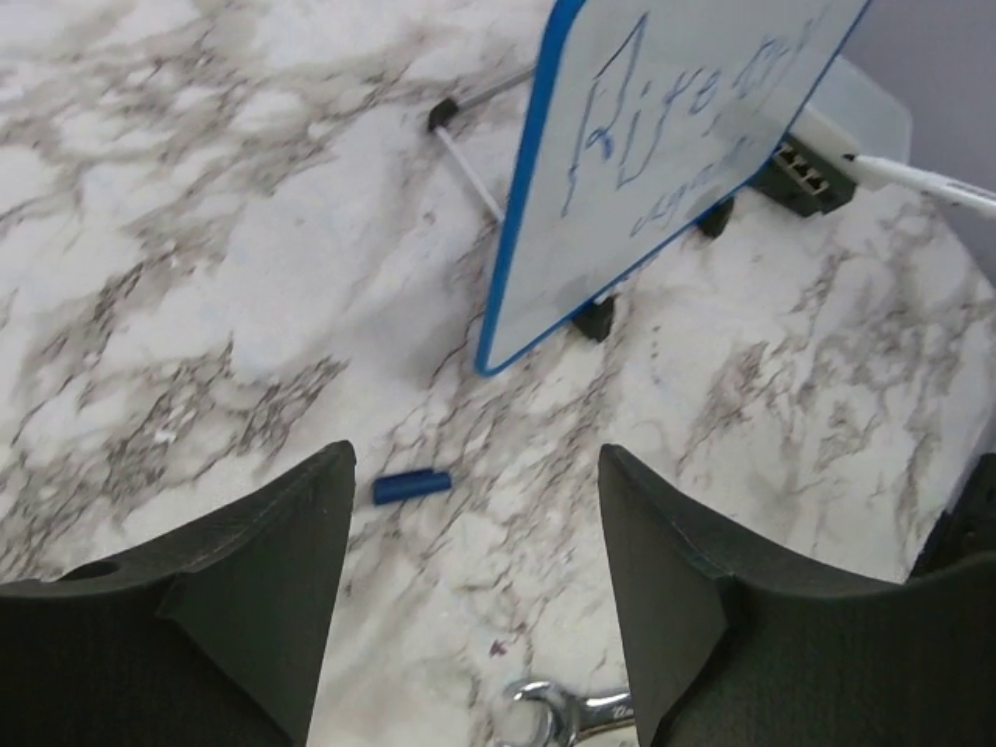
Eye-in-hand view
Only counting the approach direction, the white marker is forward of the fingertip plane by 6.1 inches.
Measured at the fingertips, my distance to the board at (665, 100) is 7.0 inches.
The white marker is positioned to the gripper's right.
The lateral correction needed for the wrench is to the right.
